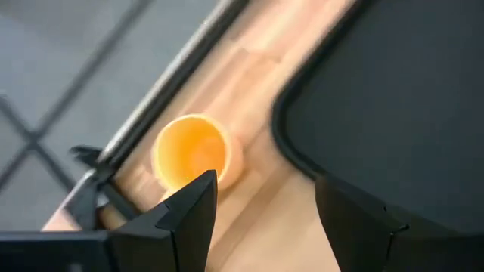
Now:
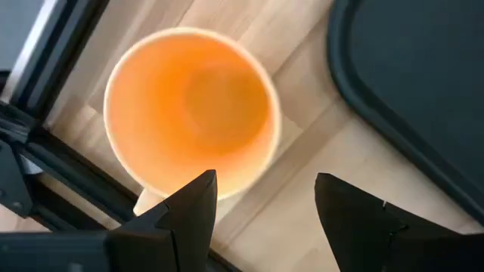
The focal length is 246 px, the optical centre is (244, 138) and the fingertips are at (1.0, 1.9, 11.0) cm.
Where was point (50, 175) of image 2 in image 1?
[110, 206]
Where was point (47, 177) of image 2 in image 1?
[106, 210]
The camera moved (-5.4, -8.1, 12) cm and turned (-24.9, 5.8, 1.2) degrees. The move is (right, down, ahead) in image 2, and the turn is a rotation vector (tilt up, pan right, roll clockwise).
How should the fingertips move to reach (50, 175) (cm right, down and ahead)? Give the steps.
In image 1: (110, 206)
Lens distortion: small
Without the rotation = (110, 206) rotated by (24.9, -5.8, -1.2) degrees = (80, 101)
Shift in y = 101 - 175 = -74 px
Pixels from centre = 101 - 138 = -37 px
Depth = (focal length * move down - pixels from centre * move ahead) / shift = (246 * (-8.1) - (-37) * 12) / (-74) = (-1992.6 - (-444)) / (-74) = -1548.6 / (-74) = 20.9 cm
Right of the camera ~ -16.7 cm
Down from the camera ~ 3.2 cm
From the fingertips = (right, down, depth) - fingertips = (-16.7, 3.2, 20.9) - (1.0, 1.9, 11.0) = (-17.7, 1.3, 9.9) cm
Between the fingers? no
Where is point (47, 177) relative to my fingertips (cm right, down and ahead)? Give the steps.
In image 1: (106, 210)
Lens distortion: small
Without the rotation = (106, 210) rotated by (24.9, -5.8, -1.2) degrees = (77, 105)
Shift in y = 105 - 177 = -72 px
Pixels from centre = 105 - 138 = -33 px
Depth = (focal length * move down - pixels from centre * move ahead) / shift = (246 * (-8.1) - (-33) * 12) / (-72) = (-1992.6 - (-396)) / (-72) = -1596.6 / (-72) = 22.2 cm
Right of the camera ~ -18.1 cm
Down from the camera ~ 3.6 cm
From the fingertips = (right, down, depth) - fingertips = (-18.1, 3.6, 22.2) - (1.0, 1.9, 11.0) = (-19.1, 1.7, 11.2) cm
Between the fingers? no
